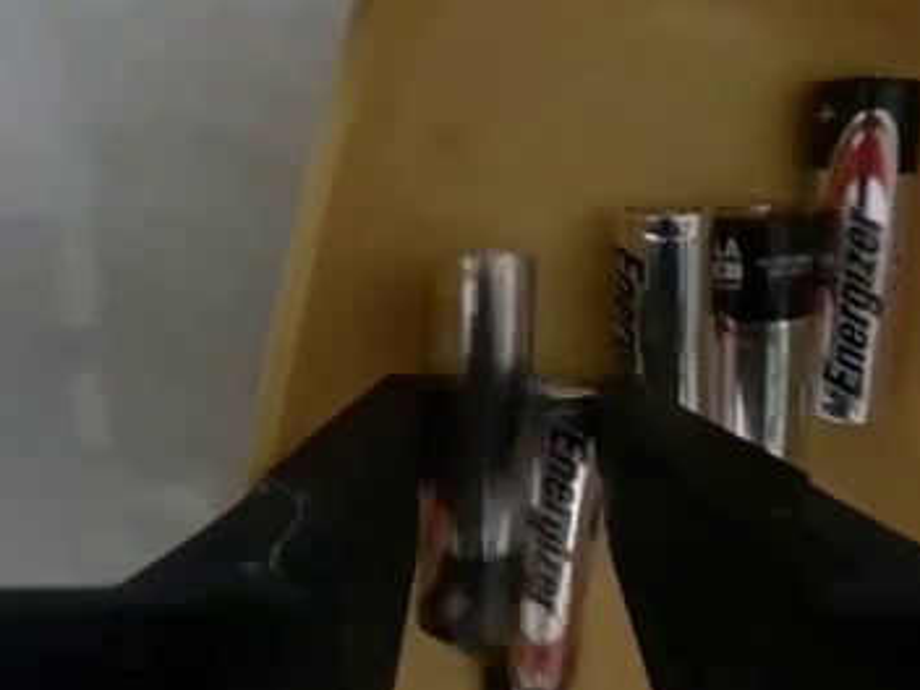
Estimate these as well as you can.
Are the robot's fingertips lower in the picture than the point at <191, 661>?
no
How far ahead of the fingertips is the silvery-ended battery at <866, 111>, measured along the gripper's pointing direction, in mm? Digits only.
19
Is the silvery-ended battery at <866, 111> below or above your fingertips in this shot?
above
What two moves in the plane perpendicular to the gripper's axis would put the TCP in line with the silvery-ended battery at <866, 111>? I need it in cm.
4.9 to the right and 3.5 up
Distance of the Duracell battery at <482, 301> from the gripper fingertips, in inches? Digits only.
0.8
